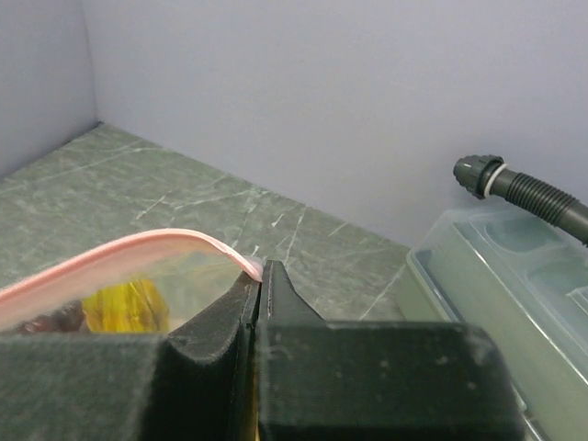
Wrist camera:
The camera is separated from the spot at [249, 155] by 0.835 m.
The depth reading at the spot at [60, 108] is 0.841 m.
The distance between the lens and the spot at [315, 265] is 0.724 m.
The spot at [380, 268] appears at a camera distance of 0.745 m.
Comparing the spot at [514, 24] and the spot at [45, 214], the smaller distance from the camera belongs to the spot at [514, 24].
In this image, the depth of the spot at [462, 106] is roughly 0.616 m.
